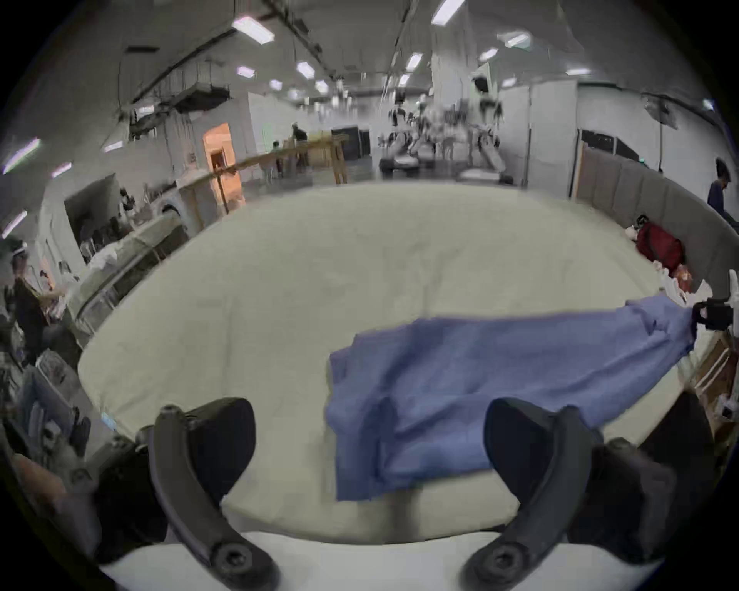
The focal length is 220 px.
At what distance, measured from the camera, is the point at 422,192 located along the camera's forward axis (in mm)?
772

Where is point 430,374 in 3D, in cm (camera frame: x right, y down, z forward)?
(5.5, 7.1, 18.4)

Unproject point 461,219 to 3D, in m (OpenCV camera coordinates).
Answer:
(0.243, -0.204, 0.527)

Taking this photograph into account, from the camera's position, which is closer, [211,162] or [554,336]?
[554,336]

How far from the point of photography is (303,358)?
23.4cm

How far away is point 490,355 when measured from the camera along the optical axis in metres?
0.197

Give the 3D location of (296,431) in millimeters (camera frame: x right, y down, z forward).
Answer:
(-67, 124, 169)

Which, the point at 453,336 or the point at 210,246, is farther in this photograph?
the point at 210,246

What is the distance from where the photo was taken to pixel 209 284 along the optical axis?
396mm

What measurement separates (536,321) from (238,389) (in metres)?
0.371

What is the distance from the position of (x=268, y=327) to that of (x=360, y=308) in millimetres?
131

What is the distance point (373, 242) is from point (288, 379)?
0.324m

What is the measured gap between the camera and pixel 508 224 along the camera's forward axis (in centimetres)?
49.3

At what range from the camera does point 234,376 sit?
216mm

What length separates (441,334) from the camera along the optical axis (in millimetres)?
217

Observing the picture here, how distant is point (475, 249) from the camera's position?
0.393 m

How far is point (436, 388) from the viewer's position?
17.5cm

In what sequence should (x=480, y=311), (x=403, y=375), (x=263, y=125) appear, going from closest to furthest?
(x=403, y=375), (x=480, y=311), (x=263, y=125)

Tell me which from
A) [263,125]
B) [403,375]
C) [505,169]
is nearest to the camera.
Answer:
[403,375]

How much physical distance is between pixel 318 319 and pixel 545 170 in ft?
11.400

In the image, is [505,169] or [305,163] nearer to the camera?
[505,169]

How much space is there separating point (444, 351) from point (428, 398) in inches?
2.10

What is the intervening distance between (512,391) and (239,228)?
2.900ft
